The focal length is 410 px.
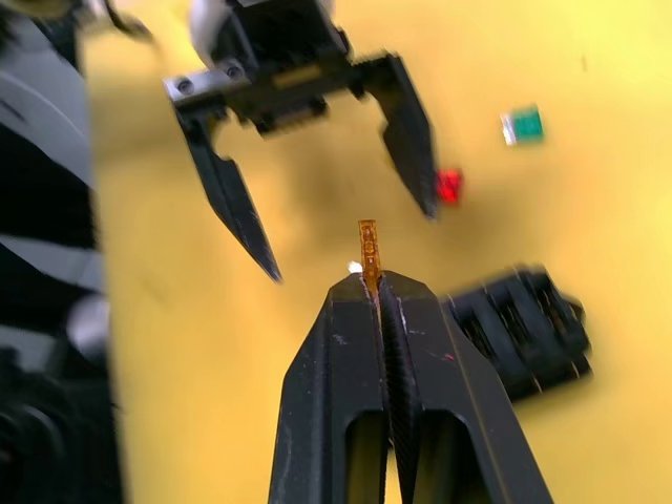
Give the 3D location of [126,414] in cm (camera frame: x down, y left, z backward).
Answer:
(7.7, 10.4, -20.1)

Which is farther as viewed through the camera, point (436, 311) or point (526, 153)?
point (526, 153)

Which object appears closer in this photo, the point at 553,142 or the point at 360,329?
the point at 360,329

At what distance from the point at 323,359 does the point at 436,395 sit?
1.8 centimetres

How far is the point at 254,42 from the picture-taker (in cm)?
15.8

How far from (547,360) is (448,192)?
9.5 centimetres

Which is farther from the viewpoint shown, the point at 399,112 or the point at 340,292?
the point at 399,112

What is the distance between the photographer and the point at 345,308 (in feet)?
0.24

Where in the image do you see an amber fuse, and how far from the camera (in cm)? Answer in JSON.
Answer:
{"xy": [368, 243], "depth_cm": 10.8}

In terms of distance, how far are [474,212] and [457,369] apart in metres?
0.16

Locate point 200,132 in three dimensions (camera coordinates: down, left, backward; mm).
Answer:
(-50, 55, -164)

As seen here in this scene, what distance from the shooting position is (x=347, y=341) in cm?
6.7

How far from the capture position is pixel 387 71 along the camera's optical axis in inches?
7.13

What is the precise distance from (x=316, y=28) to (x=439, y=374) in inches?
5.84

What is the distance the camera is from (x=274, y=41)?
16.0cm

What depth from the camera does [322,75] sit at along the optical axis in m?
0.17

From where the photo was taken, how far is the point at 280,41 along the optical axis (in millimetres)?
160

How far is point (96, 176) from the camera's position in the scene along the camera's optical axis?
0.28 m
